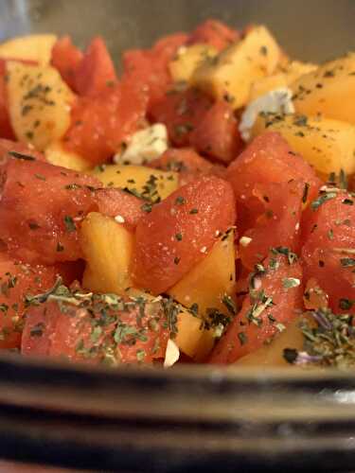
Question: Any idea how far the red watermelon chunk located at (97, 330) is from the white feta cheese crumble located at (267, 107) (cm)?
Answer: 10.5 centimeters

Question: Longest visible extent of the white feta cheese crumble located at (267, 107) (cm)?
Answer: 1.7 centimeters

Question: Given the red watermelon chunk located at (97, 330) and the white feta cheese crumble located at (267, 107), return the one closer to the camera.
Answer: the red watermelon chunk

